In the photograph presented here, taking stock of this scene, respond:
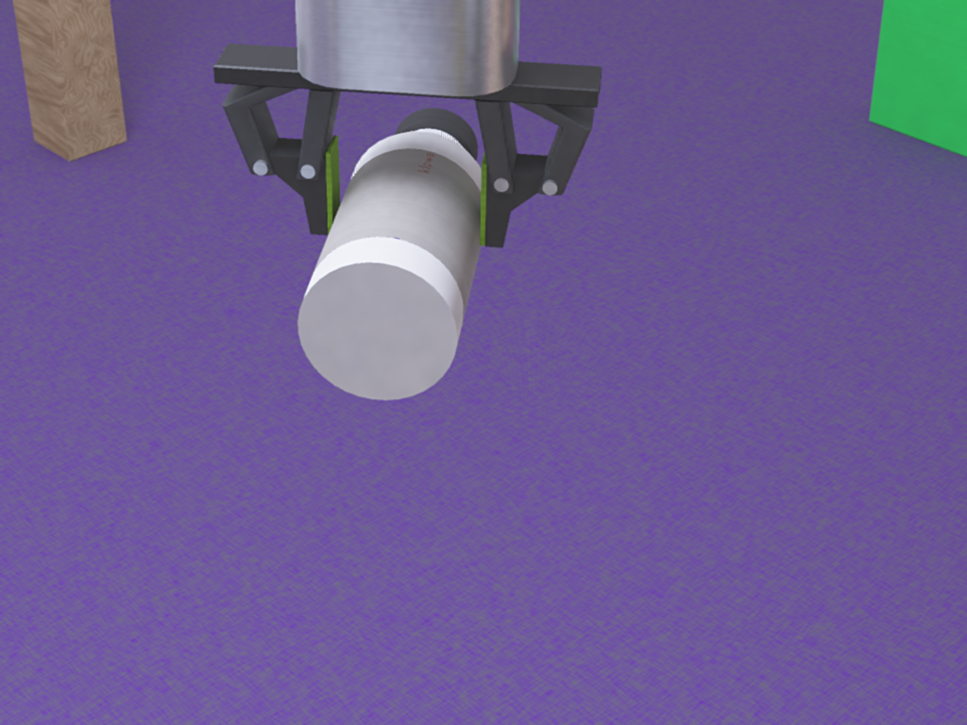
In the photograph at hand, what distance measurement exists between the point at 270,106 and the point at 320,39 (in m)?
2.68

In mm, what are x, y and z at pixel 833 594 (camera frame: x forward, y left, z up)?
(2012, -398, -264)

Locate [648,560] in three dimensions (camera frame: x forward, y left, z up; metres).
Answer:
(2.064, -0.193, -0.231)

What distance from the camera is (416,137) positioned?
572 mm

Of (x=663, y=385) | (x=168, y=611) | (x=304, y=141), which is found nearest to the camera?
(x=304, y=141)

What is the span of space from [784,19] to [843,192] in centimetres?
75.0

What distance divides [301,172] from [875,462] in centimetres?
177.8

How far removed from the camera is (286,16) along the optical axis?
351.2 centimetres

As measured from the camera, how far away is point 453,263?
0.52m

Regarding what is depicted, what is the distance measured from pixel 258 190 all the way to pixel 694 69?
903mm

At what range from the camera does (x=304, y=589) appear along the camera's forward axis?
202.1 cm

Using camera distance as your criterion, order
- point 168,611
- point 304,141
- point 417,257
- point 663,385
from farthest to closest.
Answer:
point 663,385 > point 168,611 > point 304,141 > point 417,257

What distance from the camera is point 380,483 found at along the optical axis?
7.193 feet

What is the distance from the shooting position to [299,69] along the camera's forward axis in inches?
20.82

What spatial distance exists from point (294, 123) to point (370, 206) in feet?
8.52

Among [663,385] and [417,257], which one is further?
[663,385]

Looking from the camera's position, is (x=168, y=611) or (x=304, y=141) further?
(x=168, y=611)

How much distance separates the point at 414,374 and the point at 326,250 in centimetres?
4.6

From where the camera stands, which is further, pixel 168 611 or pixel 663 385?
pixel 663 385

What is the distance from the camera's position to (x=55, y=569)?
2.05 metres

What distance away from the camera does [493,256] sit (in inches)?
105.59

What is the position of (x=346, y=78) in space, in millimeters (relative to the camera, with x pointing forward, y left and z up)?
(519, 40, 83)

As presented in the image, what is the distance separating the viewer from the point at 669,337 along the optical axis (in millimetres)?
2483
